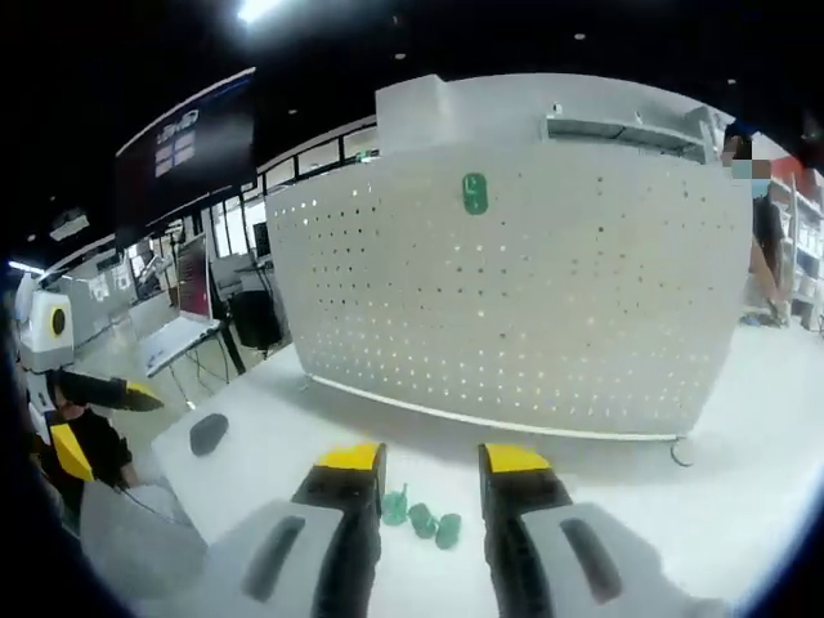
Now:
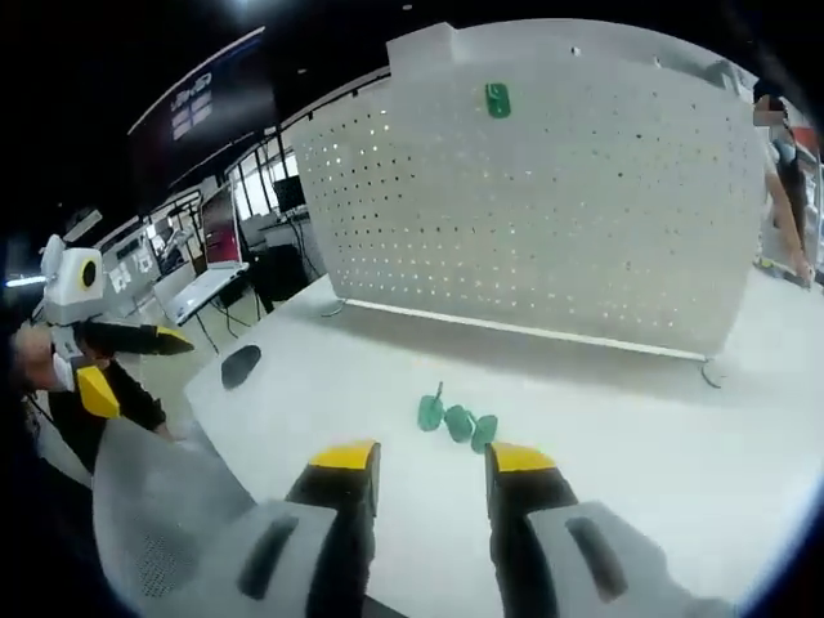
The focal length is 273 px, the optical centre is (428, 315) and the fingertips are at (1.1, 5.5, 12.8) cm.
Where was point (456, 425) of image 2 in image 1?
[420, 523]
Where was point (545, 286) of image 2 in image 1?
[513, 380]
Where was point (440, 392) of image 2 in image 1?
[405, 491]
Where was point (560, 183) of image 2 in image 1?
[536, 278]
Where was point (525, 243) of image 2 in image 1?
[495, 338]
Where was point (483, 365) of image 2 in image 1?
[448, 460]
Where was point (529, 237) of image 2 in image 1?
[500, 331]
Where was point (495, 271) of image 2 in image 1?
[461, 367]
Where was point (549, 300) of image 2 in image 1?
[517, 394]
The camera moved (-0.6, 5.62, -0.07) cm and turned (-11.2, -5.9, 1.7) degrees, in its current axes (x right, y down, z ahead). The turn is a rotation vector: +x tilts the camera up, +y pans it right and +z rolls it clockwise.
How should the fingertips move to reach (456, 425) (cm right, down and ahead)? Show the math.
Match in image 1: (420, 523)
Lens distortion: too large to triangulate
Estimated depth ≈ 26.6 cm
Right of the camera ≈ 2.9 cm
Down from the camera ≈ 11.4 cm
Offset = (right, down, depth) − fingertips = (2.9, 11.4, 26.6) − (1.1, 5.5, 12.8) = (1.8, 5.9, 13.8) cm
Would closing now pinch that exact spot? no
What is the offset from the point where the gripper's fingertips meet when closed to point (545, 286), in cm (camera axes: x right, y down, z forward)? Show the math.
Match in image 1: (513, 380)
Lens distortion: too large to triangulate
Estimated depth ≈ 32.7 cm
Right of the camera ≈ 15.0 cm
Down from the camera ≈ -3.8 cm
Offset = (right, down, depth) − fingertips = (15.0, -3.8, 32.7) − (1.1, 5.5, 12.8) = (13.9, -9.3, 19.9) cm
Would closing now pinch that exact spot? no
